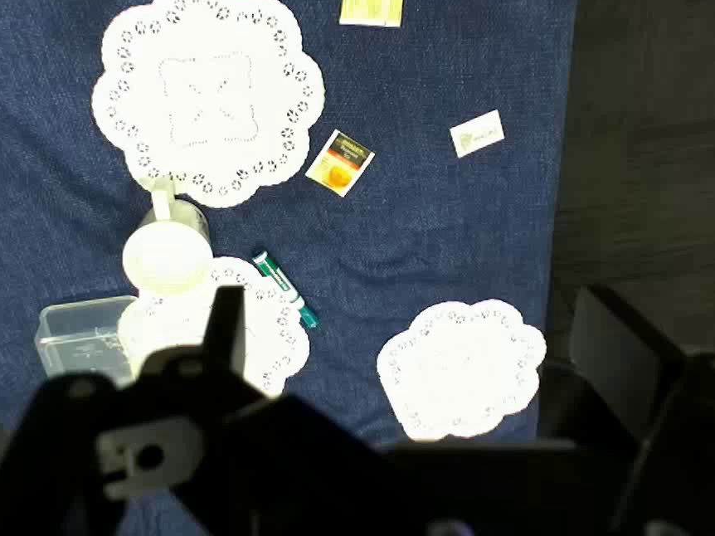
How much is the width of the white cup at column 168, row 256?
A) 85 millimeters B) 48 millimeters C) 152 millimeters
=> A)
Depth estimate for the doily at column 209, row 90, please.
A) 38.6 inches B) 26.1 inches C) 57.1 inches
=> B)
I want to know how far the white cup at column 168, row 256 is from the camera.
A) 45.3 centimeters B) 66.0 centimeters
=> B)
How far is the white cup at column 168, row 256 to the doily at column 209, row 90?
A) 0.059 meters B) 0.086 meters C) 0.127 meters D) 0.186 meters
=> D)
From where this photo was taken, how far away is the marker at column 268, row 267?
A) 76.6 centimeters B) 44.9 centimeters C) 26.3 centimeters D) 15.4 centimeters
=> A)
